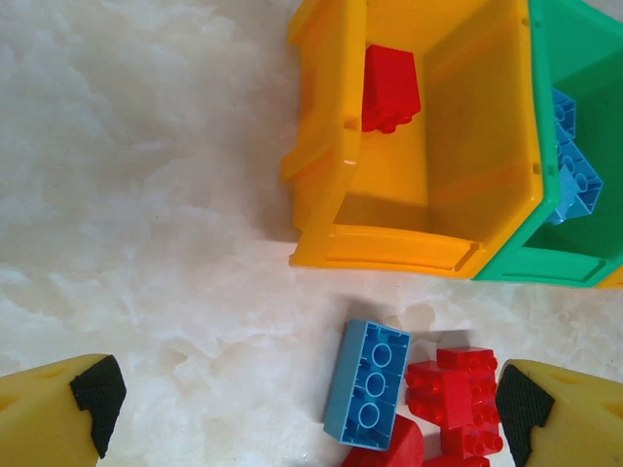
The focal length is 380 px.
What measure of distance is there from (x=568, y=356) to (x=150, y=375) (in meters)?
0.316

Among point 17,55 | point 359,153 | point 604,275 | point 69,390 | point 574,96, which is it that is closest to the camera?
point 69,390

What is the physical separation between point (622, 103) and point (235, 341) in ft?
1.016

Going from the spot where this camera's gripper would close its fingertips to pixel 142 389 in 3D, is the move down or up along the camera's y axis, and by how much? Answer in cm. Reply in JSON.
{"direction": "down", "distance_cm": 3.8}

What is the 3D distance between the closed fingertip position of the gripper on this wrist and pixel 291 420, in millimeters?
132

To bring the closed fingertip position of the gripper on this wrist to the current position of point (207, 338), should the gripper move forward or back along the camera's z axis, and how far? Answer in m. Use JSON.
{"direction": "forward", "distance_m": 0.103}

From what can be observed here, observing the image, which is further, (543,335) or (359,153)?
(543,335)

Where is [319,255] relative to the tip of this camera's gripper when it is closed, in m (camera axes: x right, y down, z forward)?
(0.006, -0.025, 0.093)

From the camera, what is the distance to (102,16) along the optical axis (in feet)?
0.646

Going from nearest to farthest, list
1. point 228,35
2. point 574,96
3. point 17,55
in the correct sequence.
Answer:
point 17,55 < point 228,35 < point 574,96

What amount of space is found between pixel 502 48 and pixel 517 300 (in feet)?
0.595

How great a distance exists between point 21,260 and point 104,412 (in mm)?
117

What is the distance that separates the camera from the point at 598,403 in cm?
6.8

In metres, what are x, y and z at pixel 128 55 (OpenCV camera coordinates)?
(-0.093, -0.095, 0.200)

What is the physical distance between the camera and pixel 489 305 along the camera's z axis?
28.0cm

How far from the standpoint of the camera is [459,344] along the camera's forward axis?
264 mm

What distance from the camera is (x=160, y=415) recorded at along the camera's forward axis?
0.182 meters

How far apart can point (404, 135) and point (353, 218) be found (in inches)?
2.96

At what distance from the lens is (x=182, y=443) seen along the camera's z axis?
0.184 m

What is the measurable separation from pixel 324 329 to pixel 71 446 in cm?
15.9

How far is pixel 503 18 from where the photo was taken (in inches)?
8.71

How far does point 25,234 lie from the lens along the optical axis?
6.70 inches

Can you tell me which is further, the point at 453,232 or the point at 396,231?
the point at 453,232

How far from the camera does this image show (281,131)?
0.755 ft

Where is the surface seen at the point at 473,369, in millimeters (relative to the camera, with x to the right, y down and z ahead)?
(105, 83, 237)

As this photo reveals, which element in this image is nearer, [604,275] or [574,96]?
[604,275]

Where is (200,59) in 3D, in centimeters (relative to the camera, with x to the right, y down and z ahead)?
(-5.9, -10.0, 21.5)
